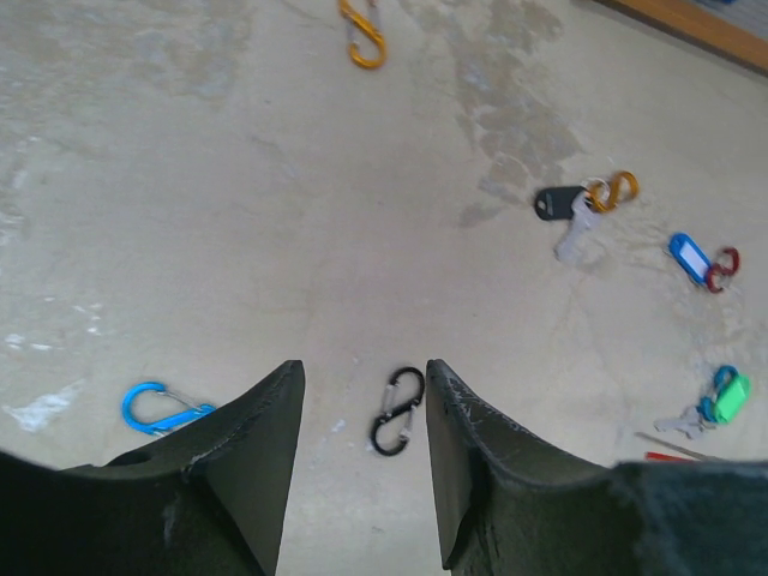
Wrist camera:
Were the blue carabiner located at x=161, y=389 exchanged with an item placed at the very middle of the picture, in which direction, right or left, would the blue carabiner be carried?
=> right
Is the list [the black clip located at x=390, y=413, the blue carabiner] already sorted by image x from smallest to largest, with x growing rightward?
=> no
